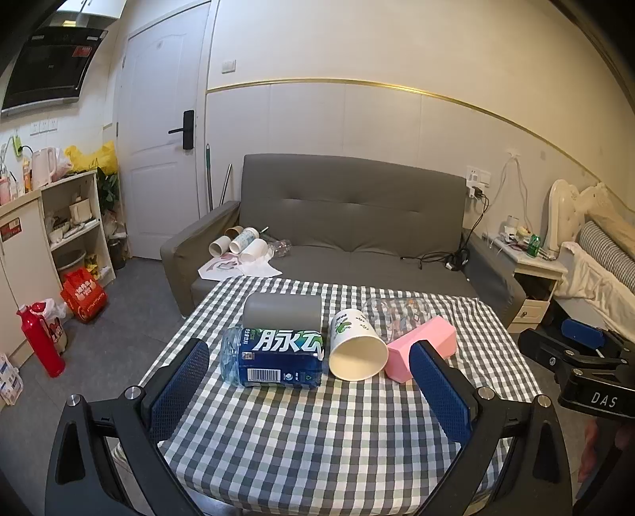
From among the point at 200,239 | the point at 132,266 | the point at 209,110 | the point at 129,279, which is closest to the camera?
the point at 200,239

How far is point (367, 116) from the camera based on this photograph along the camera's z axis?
103.8 centimetres

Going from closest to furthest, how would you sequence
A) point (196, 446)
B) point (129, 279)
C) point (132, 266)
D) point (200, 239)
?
point (196, 446)
point (200, 239)
point (129, 279)
point (132, 266)

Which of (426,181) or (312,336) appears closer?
(312,336)

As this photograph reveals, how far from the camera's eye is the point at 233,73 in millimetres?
1006

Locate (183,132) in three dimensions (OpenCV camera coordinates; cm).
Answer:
(-78.7, -87.6, 120.5)

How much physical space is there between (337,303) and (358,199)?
2.690ft

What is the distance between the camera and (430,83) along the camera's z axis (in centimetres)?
88.0

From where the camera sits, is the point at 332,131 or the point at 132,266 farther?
the point at 132,266

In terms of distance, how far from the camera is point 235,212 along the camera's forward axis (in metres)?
1.24

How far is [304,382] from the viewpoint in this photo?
244mm

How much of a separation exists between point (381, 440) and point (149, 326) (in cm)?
125.5

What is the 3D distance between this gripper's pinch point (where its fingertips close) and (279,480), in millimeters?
168

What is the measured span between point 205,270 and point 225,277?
117 millimetres

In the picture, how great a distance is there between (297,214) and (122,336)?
1128mm

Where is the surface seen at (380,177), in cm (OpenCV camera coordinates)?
(34.7, -45.4, 108.1)

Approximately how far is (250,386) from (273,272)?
699 mm

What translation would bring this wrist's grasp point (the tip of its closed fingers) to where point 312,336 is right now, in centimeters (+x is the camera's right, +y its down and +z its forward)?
(0.5, 3.7, 13.4)

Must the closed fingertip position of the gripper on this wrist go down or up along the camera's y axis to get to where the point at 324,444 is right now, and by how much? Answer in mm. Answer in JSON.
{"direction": "down", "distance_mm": 143}

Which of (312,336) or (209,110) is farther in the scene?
(209,110)

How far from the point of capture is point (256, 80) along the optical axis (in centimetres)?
101.9

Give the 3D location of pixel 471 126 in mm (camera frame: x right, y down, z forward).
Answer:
(888, -789, 932)

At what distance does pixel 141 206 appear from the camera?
148.6 cm

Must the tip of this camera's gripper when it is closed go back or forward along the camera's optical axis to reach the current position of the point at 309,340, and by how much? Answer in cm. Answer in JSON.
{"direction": "forward", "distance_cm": 12.9}

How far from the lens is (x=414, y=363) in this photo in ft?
0.33

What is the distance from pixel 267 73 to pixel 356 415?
1480mm

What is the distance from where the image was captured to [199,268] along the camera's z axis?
97.0cm
